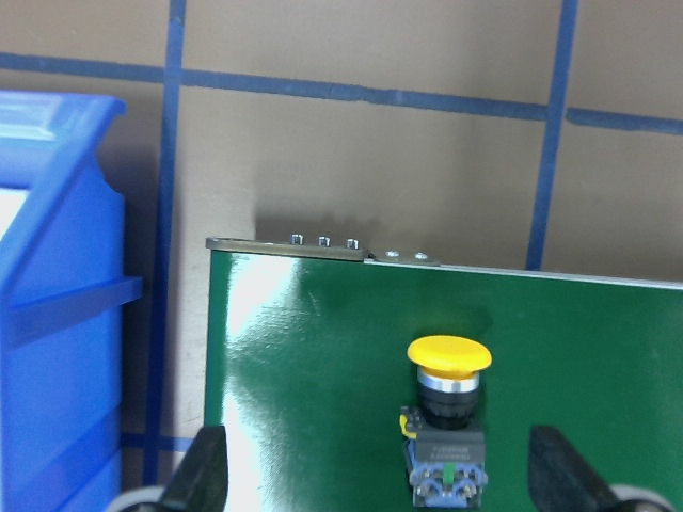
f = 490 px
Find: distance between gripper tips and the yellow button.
9.9cm
